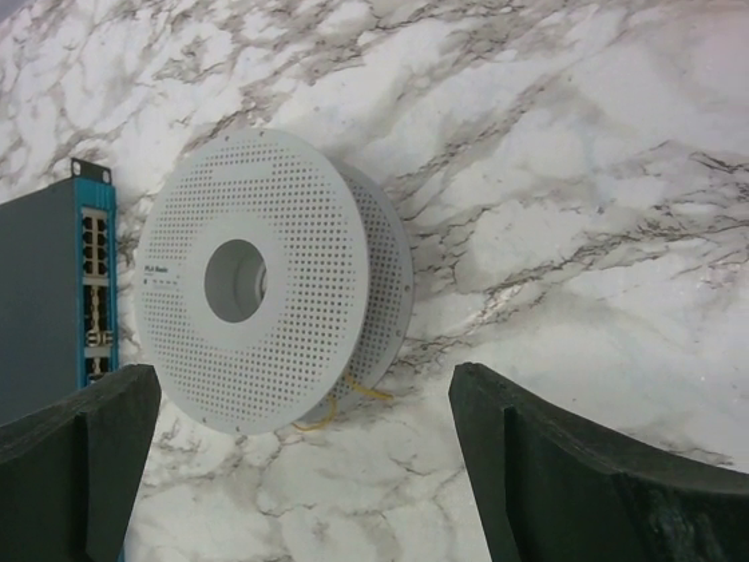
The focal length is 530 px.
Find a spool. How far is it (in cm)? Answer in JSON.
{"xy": [274, 276], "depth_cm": 32.7}
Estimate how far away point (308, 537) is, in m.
0.387
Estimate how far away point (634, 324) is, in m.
0.280
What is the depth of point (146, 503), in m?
0.482
